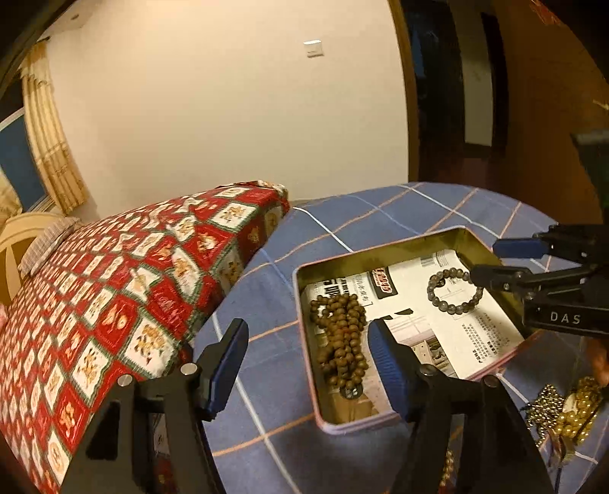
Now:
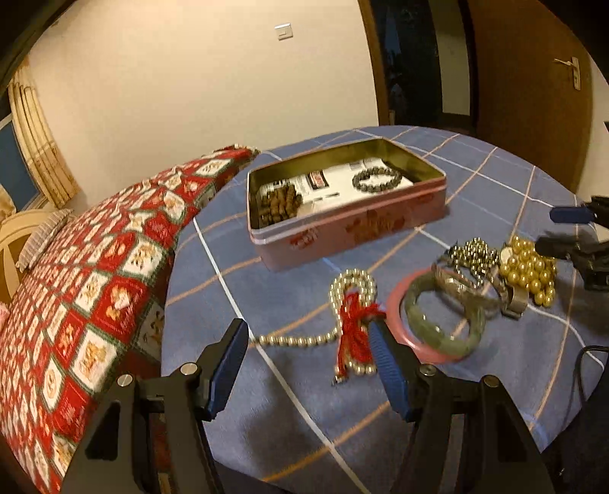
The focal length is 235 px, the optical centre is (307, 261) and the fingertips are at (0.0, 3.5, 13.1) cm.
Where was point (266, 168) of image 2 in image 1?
[321, 264]
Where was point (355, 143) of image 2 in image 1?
[434, 234]
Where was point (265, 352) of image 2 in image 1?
out of view
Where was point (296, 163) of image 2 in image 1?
[359, 258]
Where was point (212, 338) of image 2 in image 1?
out of view
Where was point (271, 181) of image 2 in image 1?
[323, 278]
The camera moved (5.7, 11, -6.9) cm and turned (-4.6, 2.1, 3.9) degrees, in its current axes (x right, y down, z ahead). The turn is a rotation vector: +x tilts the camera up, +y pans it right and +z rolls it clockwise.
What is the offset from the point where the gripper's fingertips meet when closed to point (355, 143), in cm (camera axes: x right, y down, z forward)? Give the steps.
Match in image 1: (434, 234)
Lens distortion: too large to triangulate
Depth ≈ 29.4 cm
Right of the camera ≈ 6.8 cm
Down from the camera ≈ -16.6 cm
Offset = (right, down, depth) - fingertips = (6.8, -16.6, 29.4) - (0.0, 3.5, 13.1) = (6.8, -20.1, 16.3) cm
Would the fingertips close on that exact spot? no
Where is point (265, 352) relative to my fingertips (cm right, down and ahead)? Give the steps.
Match in image 1: out of view, so can't triangulate
Depth ≈ 15.1 cm
Right of the camera ≈ -2.9 cm
Down from the camera ≈ 6.2 cm
Offset = (right, down, depth) - fingertips = (-2.9, 6.2, 15.1) - (0.0, 3.5, 13.1) = (-2.9, 2.7, 2.0) cm
Would the fingertips close on that exact spot? no
